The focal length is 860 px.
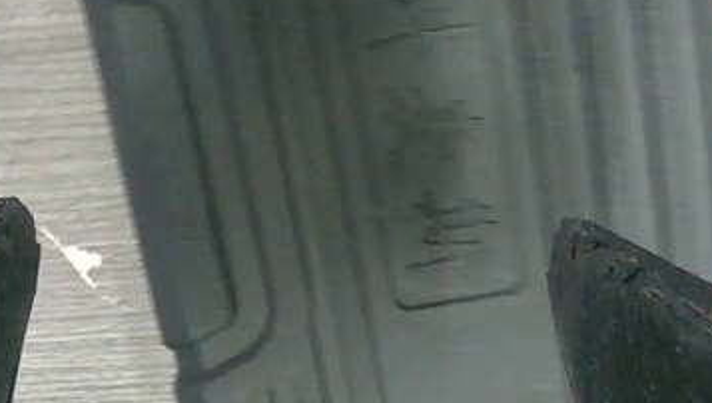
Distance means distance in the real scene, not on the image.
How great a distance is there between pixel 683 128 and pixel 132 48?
0.115m

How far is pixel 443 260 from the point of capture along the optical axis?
7.39 inches

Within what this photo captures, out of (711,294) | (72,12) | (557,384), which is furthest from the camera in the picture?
(72,12)

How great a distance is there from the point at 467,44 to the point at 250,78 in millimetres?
45

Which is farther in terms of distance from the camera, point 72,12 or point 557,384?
point 72,12

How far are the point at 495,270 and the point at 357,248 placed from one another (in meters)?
0.030

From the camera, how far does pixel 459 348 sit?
0.194 meters

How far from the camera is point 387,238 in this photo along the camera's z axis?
0.611ft

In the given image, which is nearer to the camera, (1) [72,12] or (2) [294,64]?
(2) [294,64]

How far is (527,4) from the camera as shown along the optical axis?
0.173 m

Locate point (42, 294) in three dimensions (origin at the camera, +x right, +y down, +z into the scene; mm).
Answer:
(-95, 28, 259)

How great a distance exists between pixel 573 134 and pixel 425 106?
0.103 feet

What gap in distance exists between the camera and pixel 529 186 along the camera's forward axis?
18.4 centimetres

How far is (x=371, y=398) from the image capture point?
19.6 centimetres

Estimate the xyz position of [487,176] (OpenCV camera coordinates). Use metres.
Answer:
(0.027, -0.006, 0.183)

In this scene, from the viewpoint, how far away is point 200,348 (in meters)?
0.193

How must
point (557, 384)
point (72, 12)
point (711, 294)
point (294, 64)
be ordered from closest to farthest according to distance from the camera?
point (711, 294) → point (294, 64) → point (557, 384) → point (72, 12)

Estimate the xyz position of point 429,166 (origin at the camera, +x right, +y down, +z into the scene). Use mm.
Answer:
(15, -8, 182)

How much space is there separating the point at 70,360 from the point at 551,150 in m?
0.165

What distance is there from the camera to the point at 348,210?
184mm

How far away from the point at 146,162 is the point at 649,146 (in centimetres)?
10.5

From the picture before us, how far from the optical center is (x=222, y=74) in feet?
0.575
